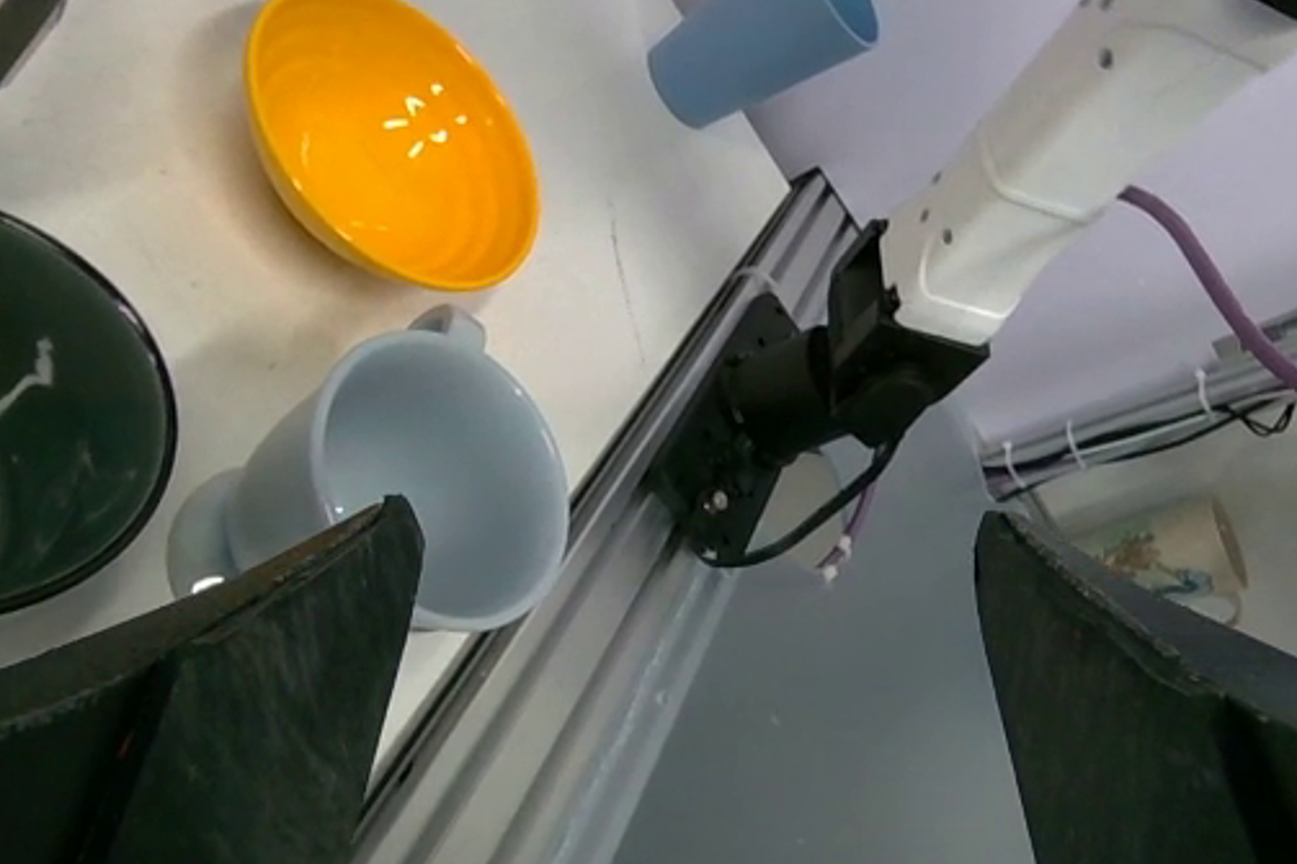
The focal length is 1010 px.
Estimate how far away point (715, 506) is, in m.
0.509
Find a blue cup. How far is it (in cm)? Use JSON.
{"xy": [792, 14], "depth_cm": 57.4}
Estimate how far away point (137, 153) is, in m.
0.341
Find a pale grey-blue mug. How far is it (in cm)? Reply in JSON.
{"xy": [419, 419], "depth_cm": 31.1}
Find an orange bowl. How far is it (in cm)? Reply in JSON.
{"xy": [390, 143], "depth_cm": 41.1}
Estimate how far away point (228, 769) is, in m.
0.094
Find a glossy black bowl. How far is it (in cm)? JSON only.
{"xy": [42, 380], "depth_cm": 24.1}
